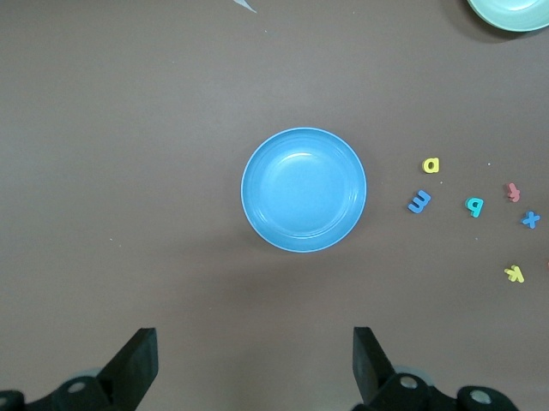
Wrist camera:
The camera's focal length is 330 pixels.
(1) Along the approach axis only, how far from the fingertips to the blue plate at (304, 179)? Answer in mm. Digits only.
Solution: 380
(2) How far do I shift left or right to line up with the blue plate at (304, 179)? Answer in mm. Digits only. Use signs: + is left.
Solution: -53
(3) Wrist camera view: which way, up or down, to aim the gripper at the blue plate at (304, 179)?
Solution: up
